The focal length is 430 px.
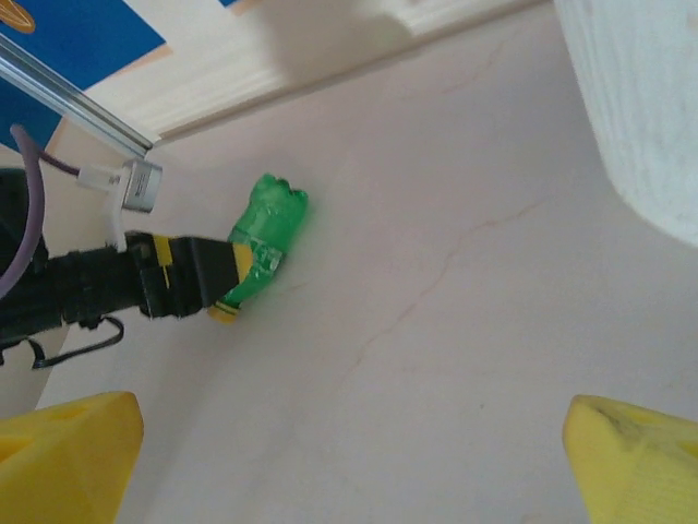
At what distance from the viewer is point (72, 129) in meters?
0.758

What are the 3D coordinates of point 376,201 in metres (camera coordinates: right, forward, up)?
(0.030, 0.432, 0.061)

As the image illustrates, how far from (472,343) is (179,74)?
59.8 centimetres

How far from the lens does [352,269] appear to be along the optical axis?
413 mm

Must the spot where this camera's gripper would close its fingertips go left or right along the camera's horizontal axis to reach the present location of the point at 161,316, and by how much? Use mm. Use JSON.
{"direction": "left", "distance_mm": 151}

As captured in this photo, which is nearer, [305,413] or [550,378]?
[550,378]

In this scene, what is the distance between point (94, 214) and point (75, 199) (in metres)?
0.039

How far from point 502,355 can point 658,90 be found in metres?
0.192

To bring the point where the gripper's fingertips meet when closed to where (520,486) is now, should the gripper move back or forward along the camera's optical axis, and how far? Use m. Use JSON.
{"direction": "forward", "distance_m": 0.172}

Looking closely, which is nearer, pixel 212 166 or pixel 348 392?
pixel 348 392

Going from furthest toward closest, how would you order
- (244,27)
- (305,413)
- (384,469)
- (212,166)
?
(212,166) > (244,27) > (305,413) > (384,469)

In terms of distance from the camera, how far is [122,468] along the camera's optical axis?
0.088 meters

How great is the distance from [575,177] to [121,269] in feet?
1.202

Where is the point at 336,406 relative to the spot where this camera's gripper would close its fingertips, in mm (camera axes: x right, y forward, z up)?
(-10, 266, -88)

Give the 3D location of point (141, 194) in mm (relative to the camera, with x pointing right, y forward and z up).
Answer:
(-170, 353, 56)

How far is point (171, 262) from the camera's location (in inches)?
13.53

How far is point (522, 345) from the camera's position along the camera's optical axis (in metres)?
0.300

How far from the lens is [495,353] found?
1.011ft

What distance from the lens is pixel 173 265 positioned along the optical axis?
33.6 cm

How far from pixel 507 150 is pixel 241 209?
33.3cm

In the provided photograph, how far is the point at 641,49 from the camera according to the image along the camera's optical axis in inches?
6.19

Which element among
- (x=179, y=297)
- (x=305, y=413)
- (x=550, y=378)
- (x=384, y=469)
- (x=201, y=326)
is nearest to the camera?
(x=550, y=378)

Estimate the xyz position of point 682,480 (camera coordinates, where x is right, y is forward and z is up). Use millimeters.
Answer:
(50, 63, -32)

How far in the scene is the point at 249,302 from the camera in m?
0.473

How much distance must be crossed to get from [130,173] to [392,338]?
0.833ft

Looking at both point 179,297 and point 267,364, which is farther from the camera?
point 267,364

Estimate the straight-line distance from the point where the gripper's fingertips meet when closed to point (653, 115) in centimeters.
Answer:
18.9
